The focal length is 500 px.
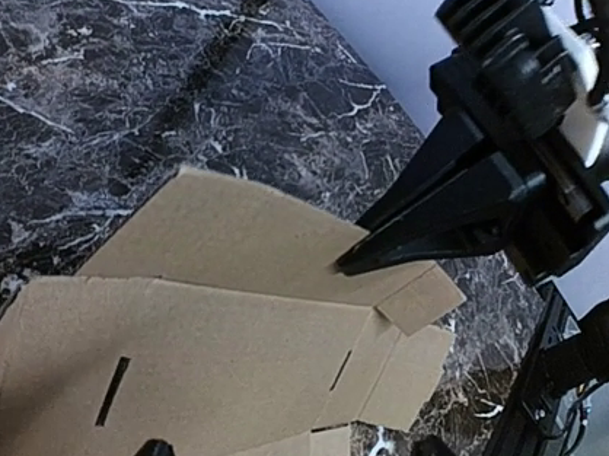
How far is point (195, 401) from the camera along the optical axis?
0.201 m

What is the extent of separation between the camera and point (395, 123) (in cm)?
68.1

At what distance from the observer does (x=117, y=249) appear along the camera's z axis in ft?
0.410

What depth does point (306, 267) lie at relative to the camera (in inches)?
7.72

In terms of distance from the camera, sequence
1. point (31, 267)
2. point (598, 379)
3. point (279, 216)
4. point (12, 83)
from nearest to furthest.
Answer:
point (279, 216) < point (31, 267) < point (12, 83) < point (598, 379)

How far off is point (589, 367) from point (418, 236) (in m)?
0.457

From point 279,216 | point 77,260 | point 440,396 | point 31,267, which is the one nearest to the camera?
point 279,216

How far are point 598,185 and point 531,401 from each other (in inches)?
17.04

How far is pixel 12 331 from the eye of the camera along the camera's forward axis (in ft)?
0.362

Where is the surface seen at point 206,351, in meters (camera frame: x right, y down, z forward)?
(-0.038, 0.048, 0.189)

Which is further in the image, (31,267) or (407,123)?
(407,123)

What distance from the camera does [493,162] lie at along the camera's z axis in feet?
0.587

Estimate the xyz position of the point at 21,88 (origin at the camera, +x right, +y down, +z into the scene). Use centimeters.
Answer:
(-21.3, -10.3, 32.4)

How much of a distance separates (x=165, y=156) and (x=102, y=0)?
0.650 feet

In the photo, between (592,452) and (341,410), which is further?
(592,452)

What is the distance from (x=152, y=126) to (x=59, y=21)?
138 mm

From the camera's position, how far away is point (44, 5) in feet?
1.250

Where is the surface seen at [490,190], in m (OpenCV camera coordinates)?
(0.070, -0.014, 0.178)

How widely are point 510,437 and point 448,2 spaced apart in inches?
18.81

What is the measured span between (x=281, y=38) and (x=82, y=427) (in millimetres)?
558

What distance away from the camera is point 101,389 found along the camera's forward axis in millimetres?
151

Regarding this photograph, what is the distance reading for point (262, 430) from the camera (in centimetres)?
26.3

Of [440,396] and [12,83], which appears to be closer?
[12,83]
